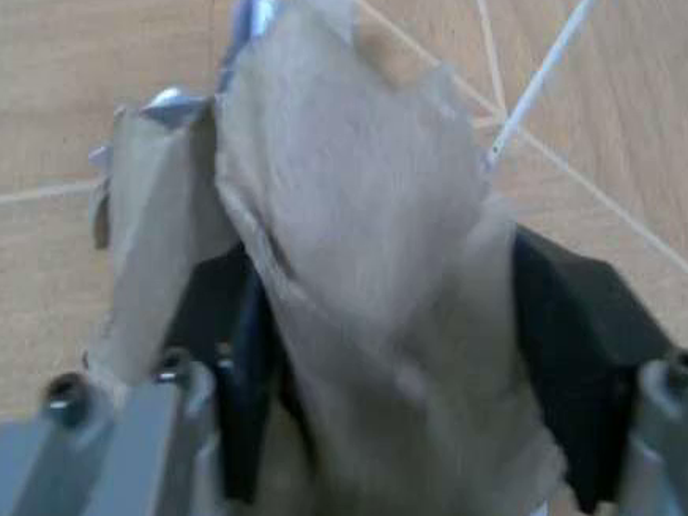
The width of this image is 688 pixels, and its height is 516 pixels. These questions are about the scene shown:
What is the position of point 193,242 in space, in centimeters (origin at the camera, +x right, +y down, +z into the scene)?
(-3.7, -0.3, 12.5)

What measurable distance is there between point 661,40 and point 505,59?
0.171ft

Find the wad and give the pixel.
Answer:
(341, 280)

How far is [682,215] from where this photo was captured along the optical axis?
15.6 centimetres

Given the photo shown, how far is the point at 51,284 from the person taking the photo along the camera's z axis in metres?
0.17

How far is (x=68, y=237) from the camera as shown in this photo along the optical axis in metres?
0.17

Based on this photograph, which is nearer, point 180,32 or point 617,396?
point 617,396

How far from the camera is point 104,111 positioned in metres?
0.18

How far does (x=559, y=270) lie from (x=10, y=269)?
170 mm

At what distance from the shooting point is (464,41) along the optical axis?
0.18 meters

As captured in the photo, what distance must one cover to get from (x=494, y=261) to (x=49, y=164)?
15.4cm

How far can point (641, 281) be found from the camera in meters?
0.15

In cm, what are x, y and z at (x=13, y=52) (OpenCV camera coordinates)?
(-12.7, -5.9, 19.3)

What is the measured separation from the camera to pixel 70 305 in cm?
16.5

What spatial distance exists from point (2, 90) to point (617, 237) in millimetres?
219

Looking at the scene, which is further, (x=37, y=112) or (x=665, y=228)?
(x=37, y=112)

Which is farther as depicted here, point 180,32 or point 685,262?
point 180,32

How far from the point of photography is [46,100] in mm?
186
